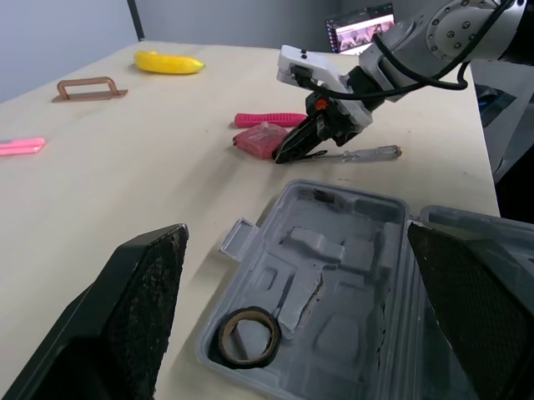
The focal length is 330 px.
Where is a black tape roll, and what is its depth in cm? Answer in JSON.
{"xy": [256, 314], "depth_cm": 22.7}
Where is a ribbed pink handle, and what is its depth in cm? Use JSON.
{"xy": [286, 120], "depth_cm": 45.5}
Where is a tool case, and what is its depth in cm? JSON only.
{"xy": [329, 264], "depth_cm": 26.1}
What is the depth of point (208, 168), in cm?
38.8
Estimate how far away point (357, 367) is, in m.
0.203
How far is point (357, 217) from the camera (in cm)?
30.1
